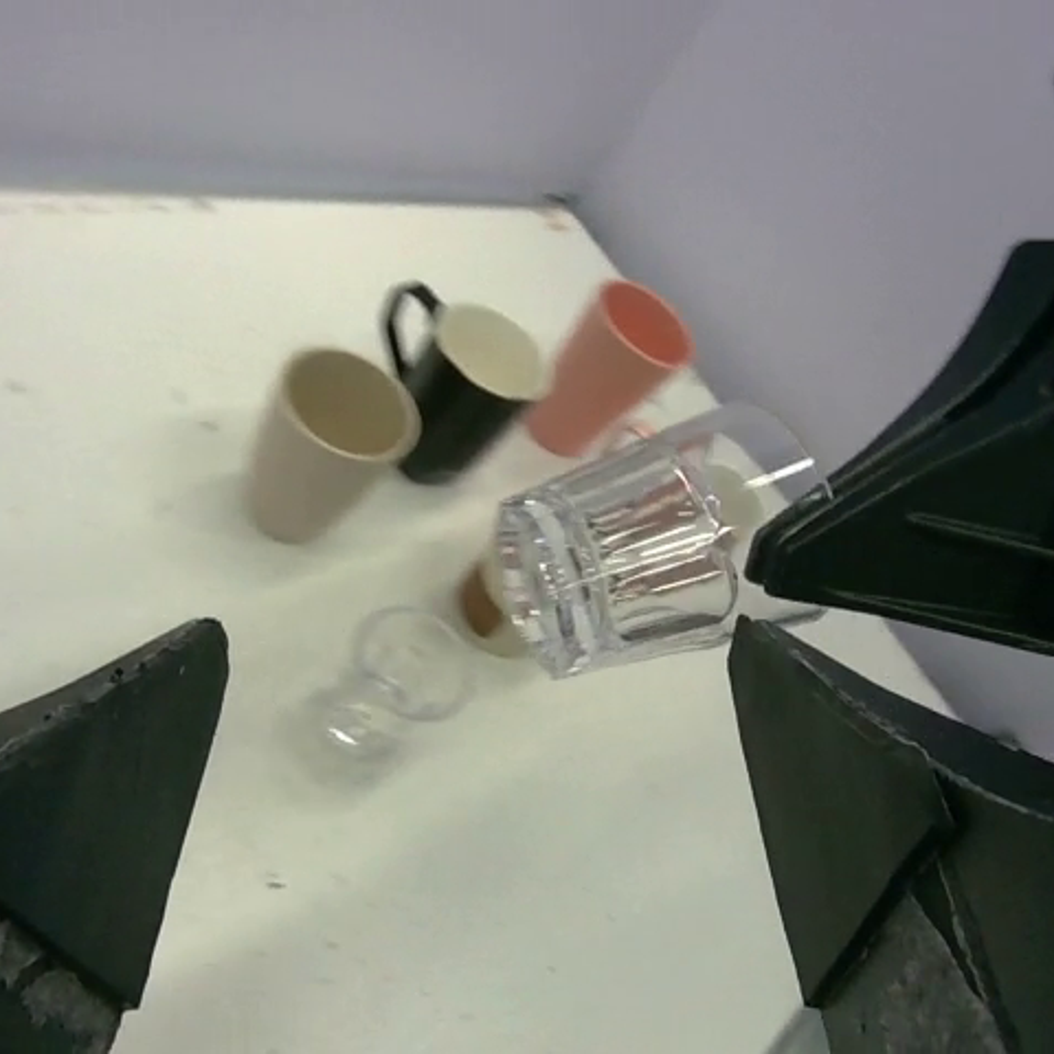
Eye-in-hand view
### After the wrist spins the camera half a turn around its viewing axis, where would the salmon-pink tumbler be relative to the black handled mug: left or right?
Left

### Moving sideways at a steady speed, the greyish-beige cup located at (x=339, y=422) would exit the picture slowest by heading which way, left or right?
Right

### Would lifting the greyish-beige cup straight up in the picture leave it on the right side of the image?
No

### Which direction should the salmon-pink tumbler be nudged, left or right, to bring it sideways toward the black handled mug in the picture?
Left

